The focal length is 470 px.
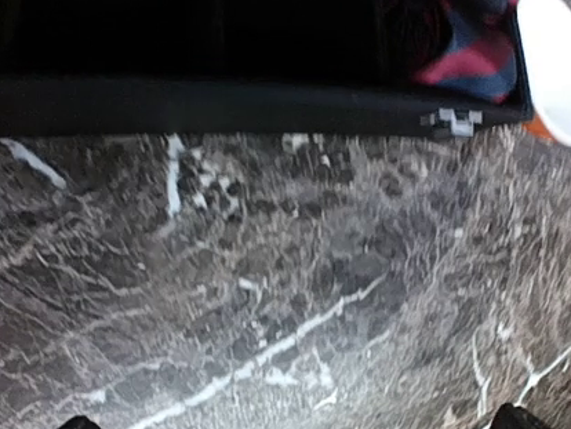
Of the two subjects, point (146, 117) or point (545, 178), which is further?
point (545, 178)

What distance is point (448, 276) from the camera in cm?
30.4

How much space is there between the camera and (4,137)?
0.617 ft

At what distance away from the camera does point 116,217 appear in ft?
0.698

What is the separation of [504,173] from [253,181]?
205 millimetres

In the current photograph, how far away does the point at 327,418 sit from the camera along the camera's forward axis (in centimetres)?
25.9

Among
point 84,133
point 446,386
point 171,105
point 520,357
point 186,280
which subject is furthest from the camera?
point 520,357

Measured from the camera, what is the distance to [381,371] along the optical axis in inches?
10.91

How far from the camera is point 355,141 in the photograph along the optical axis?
273mm

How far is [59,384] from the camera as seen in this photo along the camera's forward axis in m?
0.197

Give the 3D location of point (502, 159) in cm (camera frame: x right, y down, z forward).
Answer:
(16.6, -4.1, 33.5)

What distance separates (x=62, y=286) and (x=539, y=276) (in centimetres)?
35.0

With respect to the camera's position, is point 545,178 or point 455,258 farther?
point 545,178

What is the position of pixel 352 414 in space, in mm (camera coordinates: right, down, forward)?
(40, 121, 267)

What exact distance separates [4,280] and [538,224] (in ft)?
1.233

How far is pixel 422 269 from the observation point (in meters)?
0.293

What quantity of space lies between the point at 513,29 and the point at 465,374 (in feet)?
0.763

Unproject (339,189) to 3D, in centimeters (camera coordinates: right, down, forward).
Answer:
(3.1, -1.4, 26.7)

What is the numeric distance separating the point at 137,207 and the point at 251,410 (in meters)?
0.122

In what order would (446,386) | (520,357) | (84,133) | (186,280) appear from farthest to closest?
(520,357) > (446,386) > (186,280) > (84,133)

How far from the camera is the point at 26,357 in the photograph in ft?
0.626

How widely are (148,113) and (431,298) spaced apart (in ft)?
0.695

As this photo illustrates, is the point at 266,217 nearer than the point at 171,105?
No
